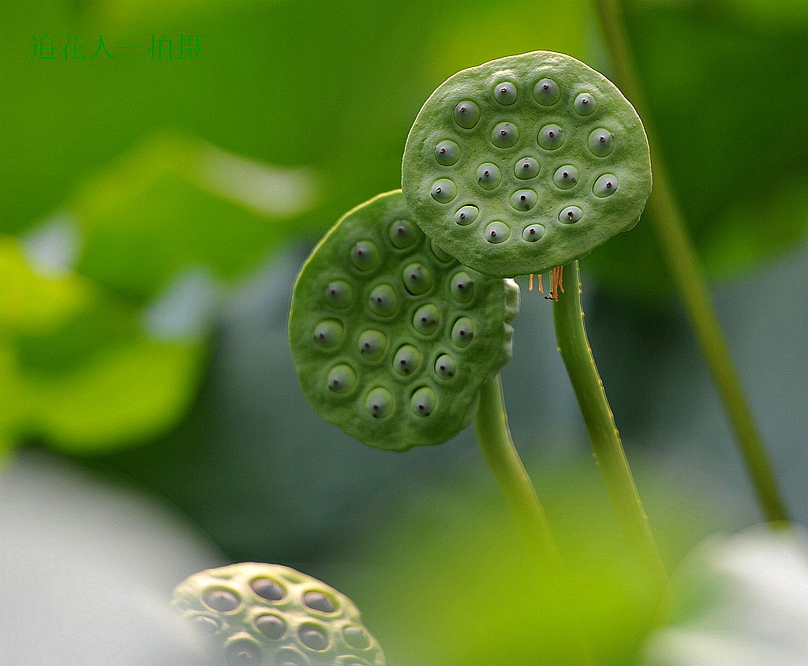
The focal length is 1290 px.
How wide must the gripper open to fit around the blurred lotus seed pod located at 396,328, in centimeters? Approximately 9.4 cm.
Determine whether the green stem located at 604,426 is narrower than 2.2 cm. Yes.
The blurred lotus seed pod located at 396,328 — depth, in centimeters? Approximately 52.6 cm.
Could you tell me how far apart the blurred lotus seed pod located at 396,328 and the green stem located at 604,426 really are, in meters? Approximately 0.095 m.
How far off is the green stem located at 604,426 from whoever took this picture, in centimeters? Approximately 48.9 cm.
